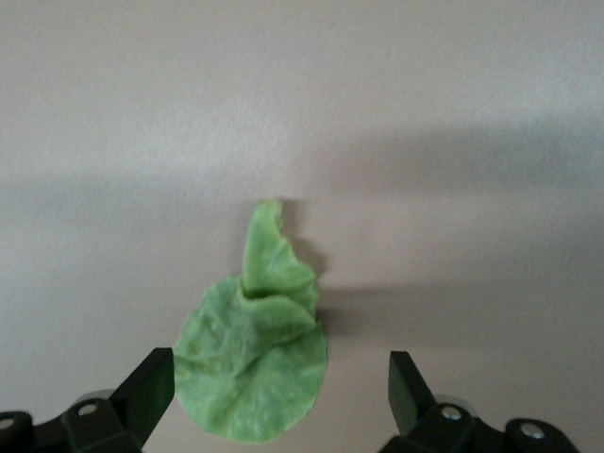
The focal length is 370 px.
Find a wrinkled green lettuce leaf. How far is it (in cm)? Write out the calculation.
Pixel: (250, 359)
Endpoints: (204, 293), (325, 367)
Span in the image = √((325 - 204)² + (367 - 293)²) = 142 px
Actual span ≈ 8.0 cm
Distance from the camera = focal length × actual span / span in the image = 370 × 8.0 / 142 = 20.8 cm
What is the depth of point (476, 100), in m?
0.174
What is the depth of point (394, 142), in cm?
18.2
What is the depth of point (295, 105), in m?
0.185
